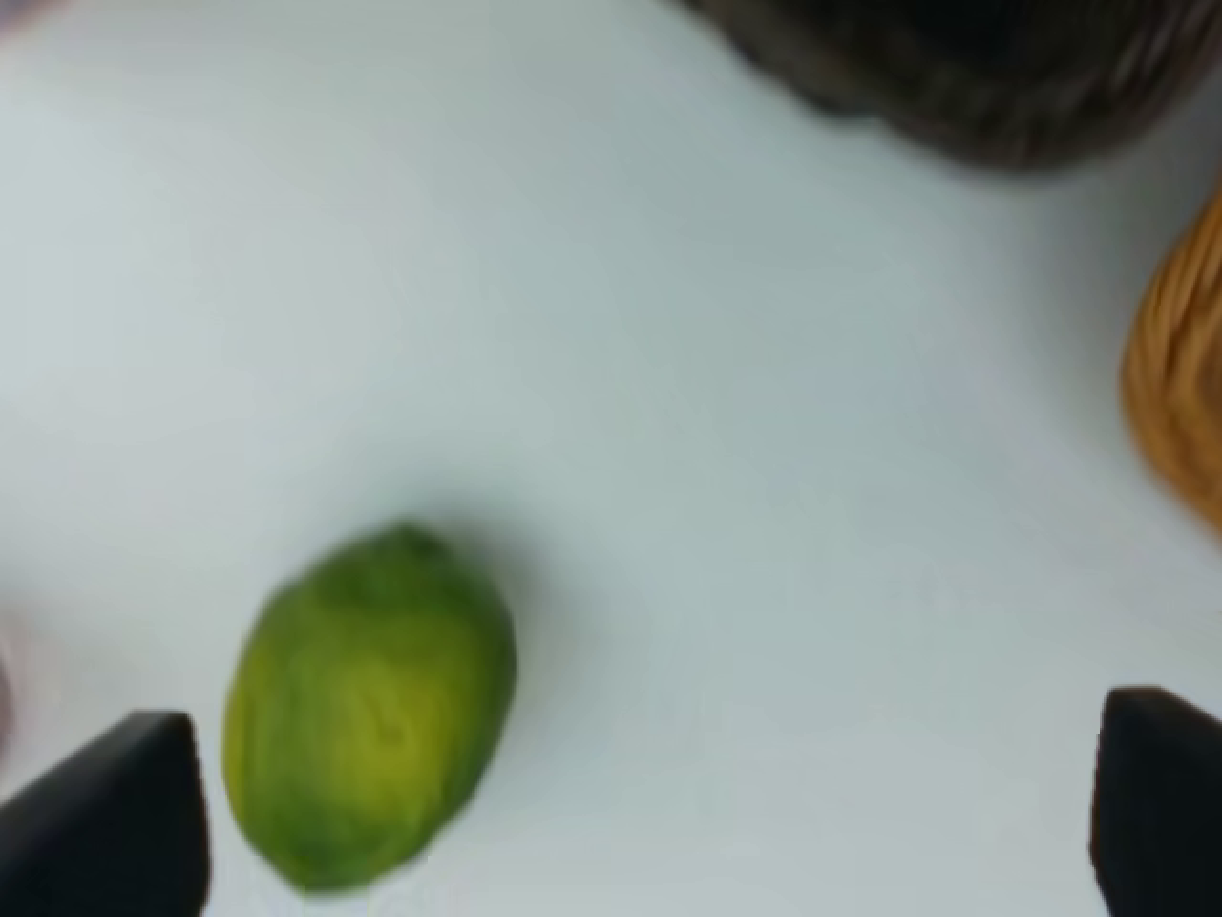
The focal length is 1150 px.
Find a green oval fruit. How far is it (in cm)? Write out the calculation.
Location: (373, 705)
Endpoints: (244, 837), (483, 574)
Apparent size = √((483 - 244)² + (837 - 574)²) = 355 px
Real size ≈ 7.3 cm
Depth = focal length × real size / apparent size = 1150 × 7.3 / 355 = 23.6 cm
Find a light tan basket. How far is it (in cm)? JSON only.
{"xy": [1182, 383], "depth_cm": 23.4}
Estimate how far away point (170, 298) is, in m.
0.280
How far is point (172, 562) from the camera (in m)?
0.284
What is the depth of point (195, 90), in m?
0.277
